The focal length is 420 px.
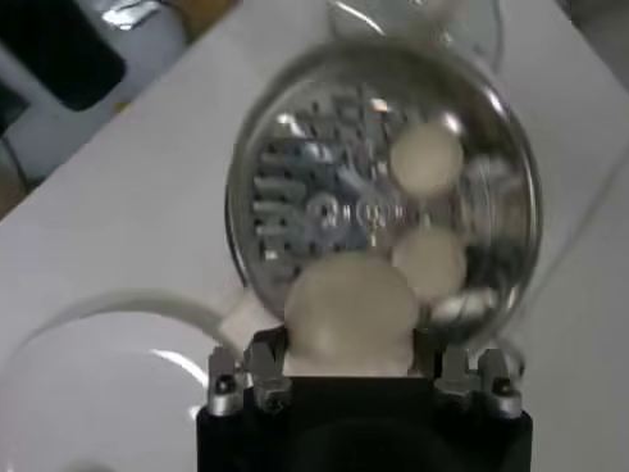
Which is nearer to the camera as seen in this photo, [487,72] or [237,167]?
[237,167]

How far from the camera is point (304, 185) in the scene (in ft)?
1.364

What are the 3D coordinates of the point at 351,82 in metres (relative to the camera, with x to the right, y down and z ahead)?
(0.037, -0.150, 0.409)

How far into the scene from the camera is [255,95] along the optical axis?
55.8cm

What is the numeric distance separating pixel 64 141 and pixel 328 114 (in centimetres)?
82.5

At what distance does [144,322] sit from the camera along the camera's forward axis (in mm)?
488

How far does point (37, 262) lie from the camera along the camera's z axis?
1.591 feet

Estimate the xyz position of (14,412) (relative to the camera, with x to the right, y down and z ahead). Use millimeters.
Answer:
(-327, 192, 466)

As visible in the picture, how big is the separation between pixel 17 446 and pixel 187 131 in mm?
403

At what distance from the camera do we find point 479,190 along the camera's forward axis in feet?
1.411

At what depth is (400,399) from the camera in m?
0.151

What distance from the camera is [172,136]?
529 mm

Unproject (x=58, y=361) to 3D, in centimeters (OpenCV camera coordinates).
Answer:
(-28.7, 14.0, 47.8)

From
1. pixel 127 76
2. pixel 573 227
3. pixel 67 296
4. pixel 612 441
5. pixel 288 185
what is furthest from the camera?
pixel 127 76

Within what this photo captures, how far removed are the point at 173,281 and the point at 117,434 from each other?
185 millimetres

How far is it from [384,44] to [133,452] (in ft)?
1.695

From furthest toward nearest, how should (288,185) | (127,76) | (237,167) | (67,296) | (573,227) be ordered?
(127,76)
(573,227)
(67,296)
(288,185)
(237,167)

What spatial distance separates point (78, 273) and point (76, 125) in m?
0.646

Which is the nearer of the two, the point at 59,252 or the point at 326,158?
the point at 326,158

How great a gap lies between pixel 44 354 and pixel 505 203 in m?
0.521

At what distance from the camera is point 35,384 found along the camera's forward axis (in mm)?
472

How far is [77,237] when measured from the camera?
1.629ft

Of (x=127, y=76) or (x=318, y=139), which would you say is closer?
(x=318, y=139)
